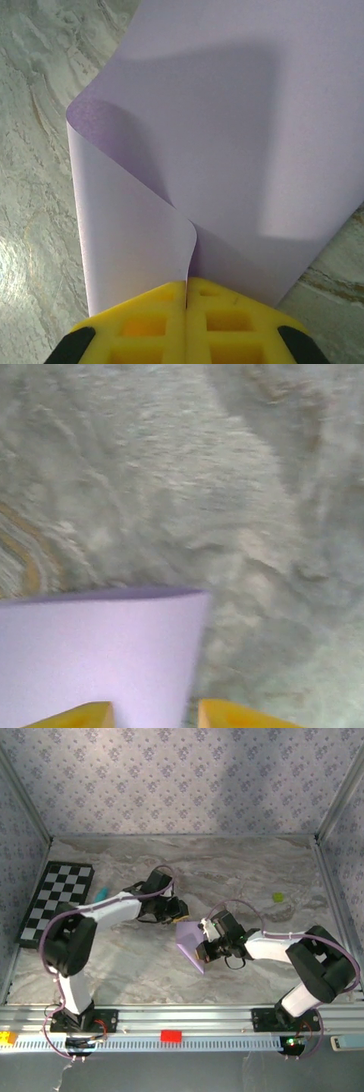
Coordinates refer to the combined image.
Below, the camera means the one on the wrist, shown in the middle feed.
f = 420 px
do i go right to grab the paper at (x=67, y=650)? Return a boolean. false
